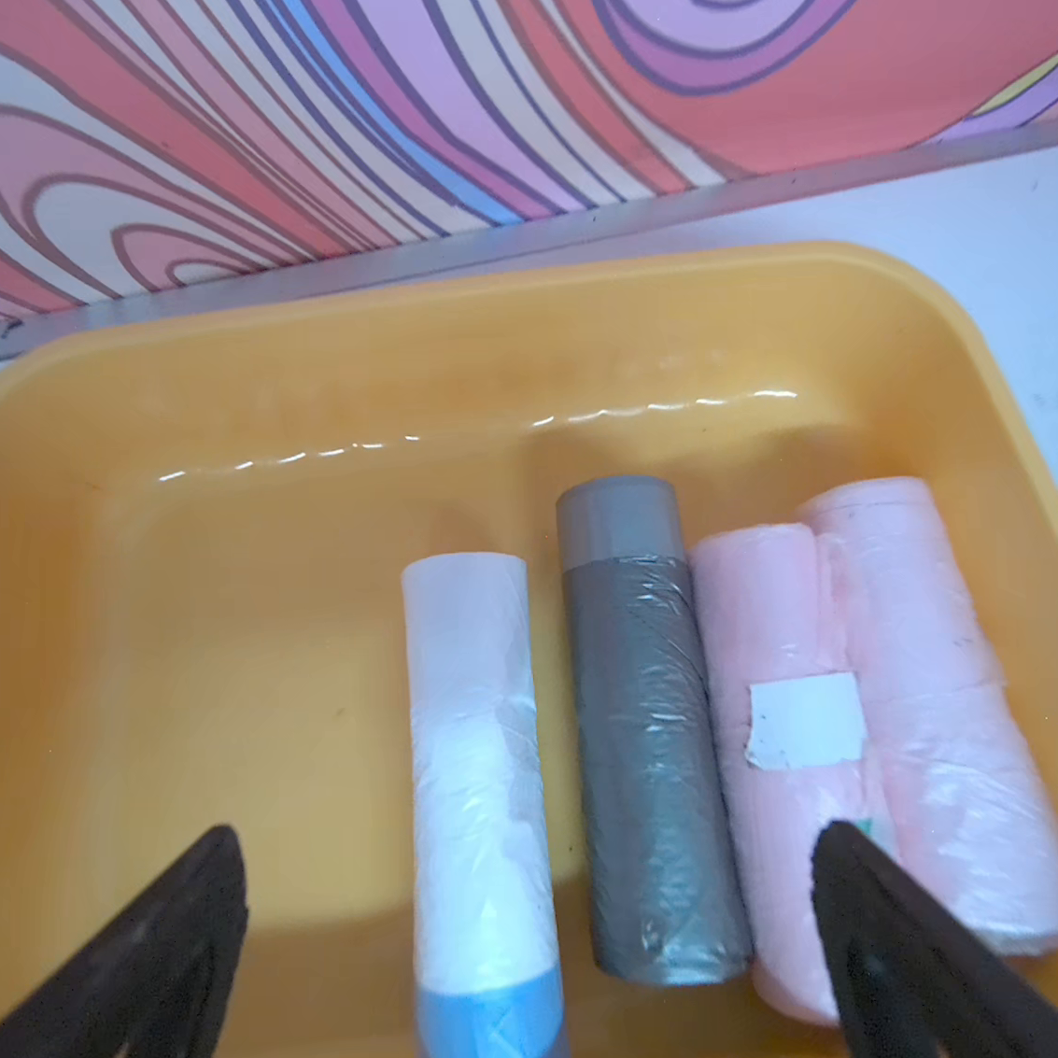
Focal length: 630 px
Find the true width of the grey roll seen at (651,738). Answer in millimetres. -> 43
how far away is the orange-yellow storage box seen at (495,289) from the camera in this shot
Answer in millimetres. -> 219
